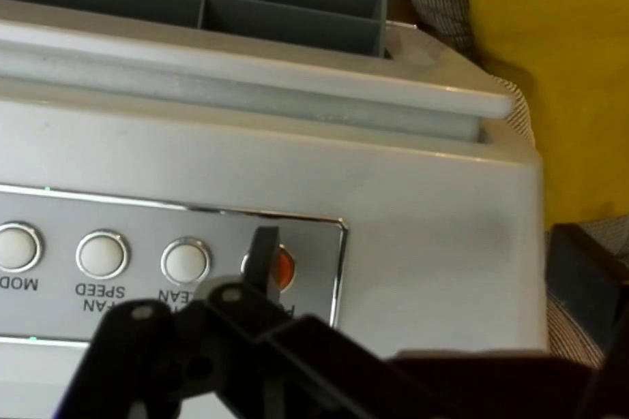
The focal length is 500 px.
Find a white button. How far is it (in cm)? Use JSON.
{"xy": [15, 240], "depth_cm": 15.4}
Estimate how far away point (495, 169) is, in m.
0.177
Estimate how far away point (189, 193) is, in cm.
16.2
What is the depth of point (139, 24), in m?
0.182
